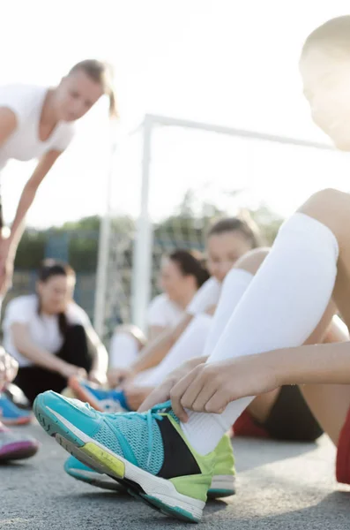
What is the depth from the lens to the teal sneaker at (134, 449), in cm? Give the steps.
Opposite edges: (35, 398), (205, 505)
Physical span parallel to the image plane ≈ 27.2 cm
Span in the image = √((205 - 35)² + (505 - 398)²) = 201 px
Focal length ≈ 670 px
Depth = focal length · physical span / span in the image = 670 · 27.2 / 201 = 90.7 cm
